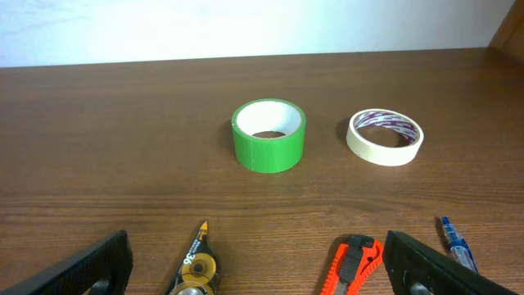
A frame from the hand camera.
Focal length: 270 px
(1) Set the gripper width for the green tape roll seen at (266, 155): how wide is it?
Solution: about 82 millimetres
